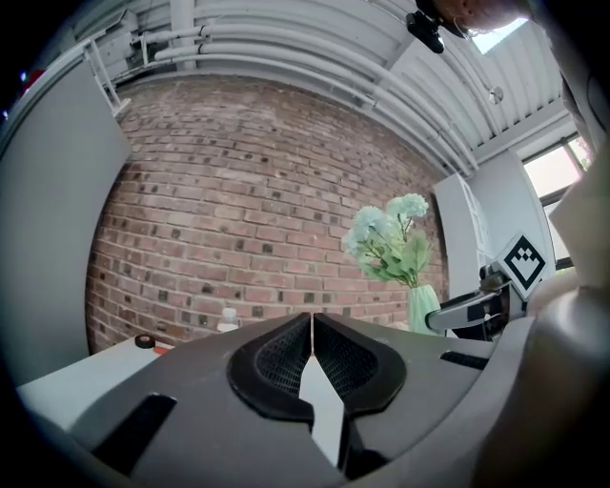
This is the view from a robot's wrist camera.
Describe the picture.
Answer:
A wide fisheye view past a dark gripper shows a vase of pale flowers, a brick wall, white ceiling pipes and part of a person at the right.
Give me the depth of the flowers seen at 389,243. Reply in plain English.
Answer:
Close to 9 inches.
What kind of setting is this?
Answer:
An indoor room with a brick wall
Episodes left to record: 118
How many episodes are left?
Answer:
118 episodes
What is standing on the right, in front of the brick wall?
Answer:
It is a pale green vase holding light blue-green flowers.
